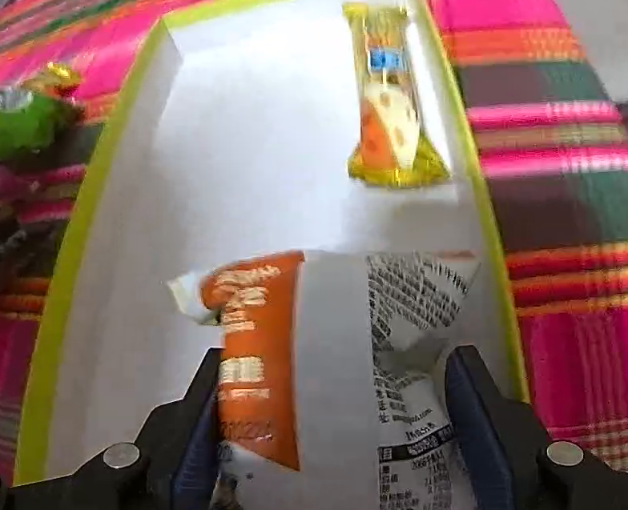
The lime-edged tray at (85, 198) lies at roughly 7.6 in from the camera.
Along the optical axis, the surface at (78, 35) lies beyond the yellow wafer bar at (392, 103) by 8.0 in.
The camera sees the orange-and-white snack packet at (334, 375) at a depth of 3.8 in.
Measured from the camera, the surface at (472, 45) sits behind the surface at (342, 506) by 5.5 in.
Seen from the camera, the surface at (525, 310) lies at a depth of 6.0 in.
